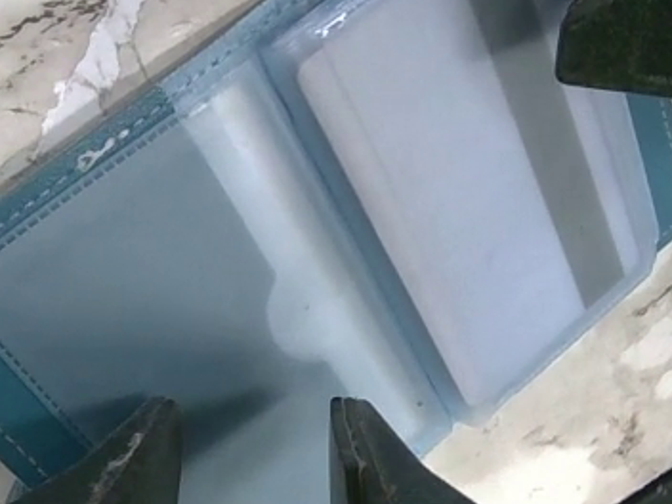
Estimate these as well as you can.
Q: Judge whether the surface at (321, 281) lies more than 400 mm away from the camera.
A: no
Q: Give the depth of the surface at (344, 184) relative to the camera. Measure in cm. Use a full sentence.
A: The surface at (344, 184) sits 15.4 cm from the camera.
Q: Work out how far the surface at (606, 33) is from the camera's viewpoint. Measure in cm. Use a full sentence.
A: Relative to the camera, the surface at (606, 33) sits at a depth of 13.7 cm.
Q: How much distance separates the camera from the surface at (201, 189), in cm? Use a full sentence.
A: The distance from the camera to the surface at (201, 189) is 14.3 cm.
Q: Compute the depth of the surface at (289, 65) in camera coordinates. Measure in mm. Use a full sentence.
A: The surface at (289, 65) appears at a camera distance of 144 mm.
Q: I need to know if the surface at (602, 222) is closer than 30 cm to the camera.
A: yes
